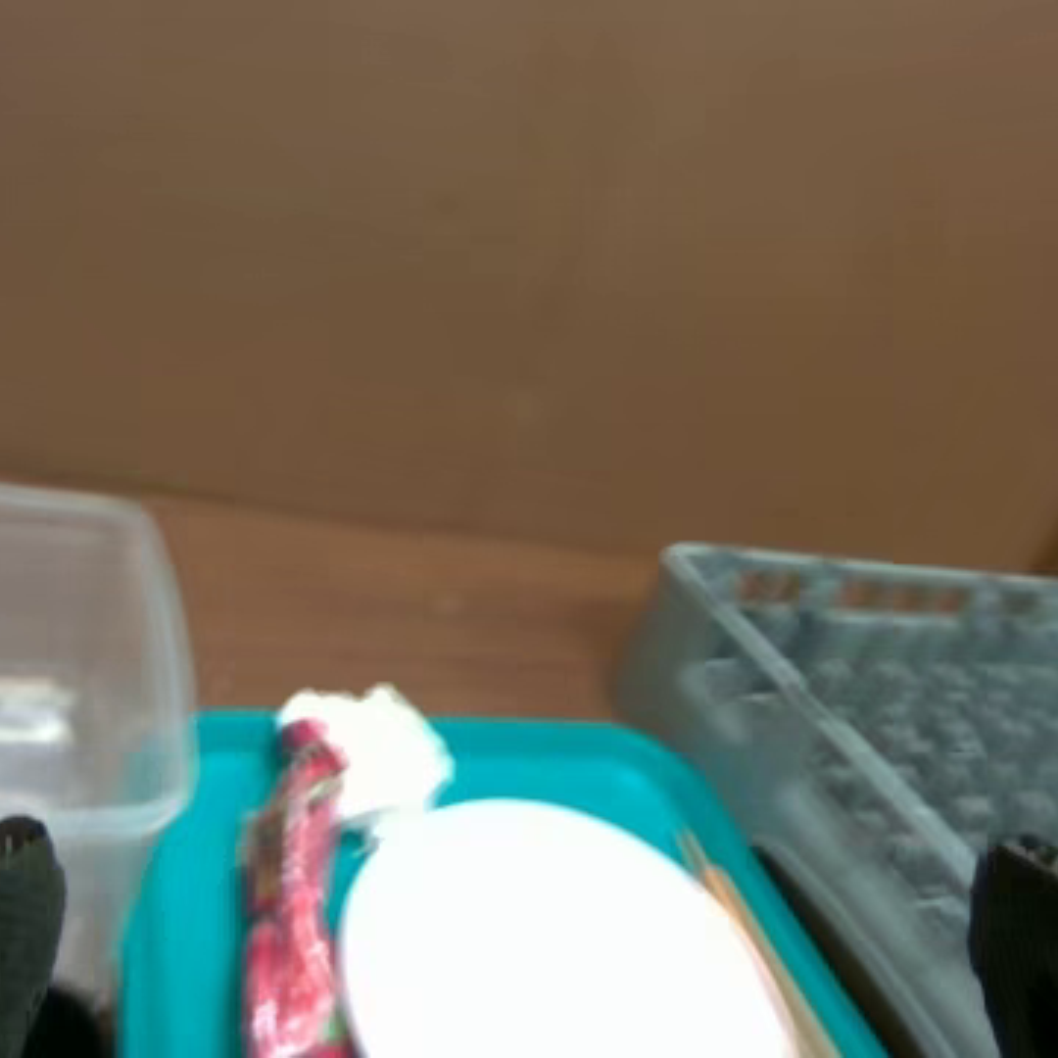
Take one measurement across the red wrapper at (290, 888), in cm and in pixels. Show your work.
Actual size ~ 3.0 cm
Edge pixels: (248, 890), (328, 888)
Size in the image = sqrt((328 - 248)**2 + (890 - 888)**2) = 80 px
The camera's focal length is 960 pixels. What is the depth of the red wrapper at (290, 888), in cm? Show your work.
Distance from the camera = focal length * actual size / size in the image = 960 * 3.0 / 80 = 36.0 cm
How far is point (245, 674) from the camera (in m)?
0.510
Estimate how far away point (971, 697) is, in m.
0.684
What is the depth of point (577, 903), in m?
0.440
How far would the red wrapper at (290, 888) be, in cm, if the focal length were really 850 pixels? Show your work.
Distance from the camera = focal length * actual size / size in the image = 850 * 3.0 / 80 = 31.9 cm
